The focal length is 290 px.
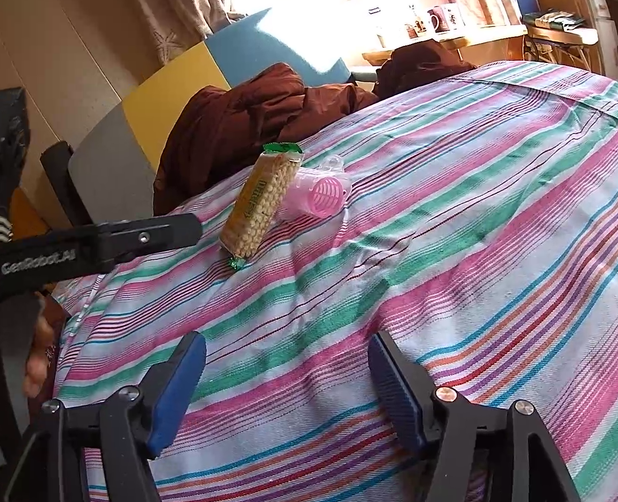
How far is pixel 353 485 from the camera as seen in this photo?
7.9 centimetres

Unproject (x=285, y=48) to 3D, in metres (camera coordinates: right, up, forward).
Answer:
(-0.064, 0.676, 0.802)

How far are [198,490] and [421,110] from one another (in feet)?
1.36

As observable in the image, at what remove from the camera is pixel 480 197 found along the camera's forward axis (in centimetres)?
16.7

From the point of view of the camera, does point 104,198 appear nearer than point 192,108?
No

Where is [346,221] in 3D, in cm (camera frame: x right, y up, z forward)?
(2.8, 2.2, 21.5)

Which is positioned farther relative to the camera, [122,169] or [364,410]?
[122,169]

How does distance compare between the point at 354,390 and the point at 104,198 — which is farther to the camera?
the point at 104,198

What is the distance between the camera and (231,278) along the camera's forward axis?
0.727 ft

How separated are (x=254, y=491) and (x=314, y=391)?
0.05 m

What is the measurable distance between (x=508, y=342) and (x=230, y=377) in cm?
13.7

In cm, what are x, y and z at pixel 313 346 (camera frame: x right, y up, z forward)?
(0.2, -4.7, 13.9)

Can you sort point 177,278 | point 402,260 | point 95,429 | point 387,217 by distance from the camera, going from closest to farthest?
1. point 95,429
2. point 402,260
3. point 387,217
4. point 177,278

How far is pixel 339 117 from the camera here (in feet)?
1.36

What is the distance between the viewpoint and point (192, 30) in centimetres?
81.2

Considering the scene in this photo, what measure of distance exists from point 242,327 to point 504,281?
0.15 meters

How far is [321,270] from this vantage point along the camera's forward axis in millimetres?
183

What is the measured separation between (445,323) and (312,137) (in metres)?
0.34

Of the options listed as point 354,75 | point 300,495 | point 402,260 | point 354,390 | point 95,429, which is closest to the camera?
point 95,429

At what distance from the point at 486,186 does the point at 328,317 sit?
0.14 metres

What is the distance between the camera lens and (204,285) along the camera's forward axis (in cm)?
23.2

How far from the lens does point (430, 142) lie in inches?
9.90

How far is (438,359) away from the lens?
10.2 cm
